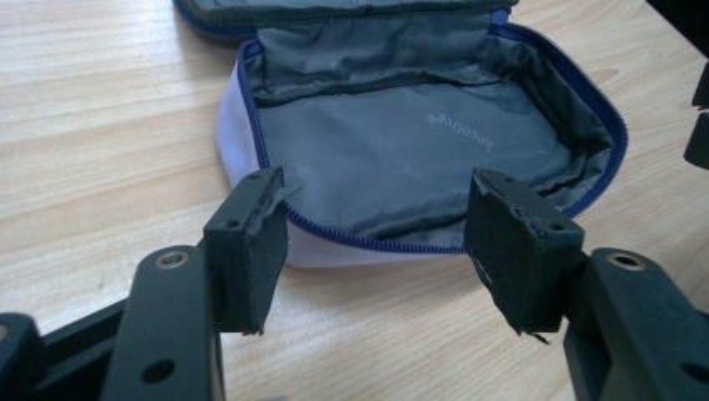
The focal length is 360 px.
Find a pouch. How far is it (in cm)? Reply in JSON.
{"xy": [392, 94], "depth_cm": 21.9}
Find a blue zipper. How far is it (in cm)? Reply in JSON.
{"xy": [515, 32], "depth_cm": 23.8}
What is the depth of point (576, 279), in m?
0.075
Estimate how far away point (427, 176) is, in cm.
19.6
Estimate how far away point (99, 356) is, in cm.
6.3
